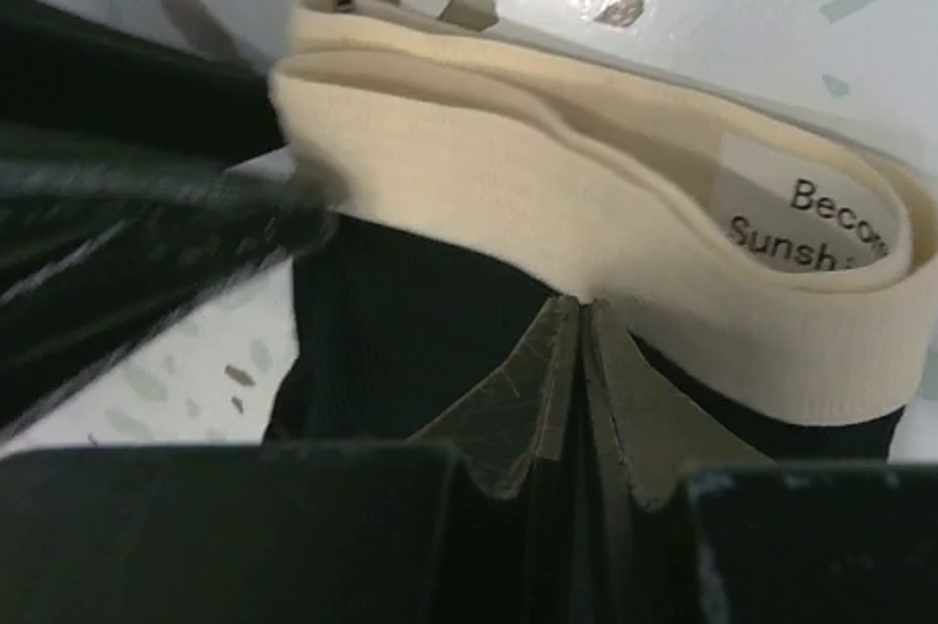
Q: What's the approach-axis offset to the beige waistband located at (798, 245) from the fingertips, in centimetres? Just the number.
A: 0.7
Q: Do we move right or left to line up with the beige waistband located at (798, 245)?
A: right
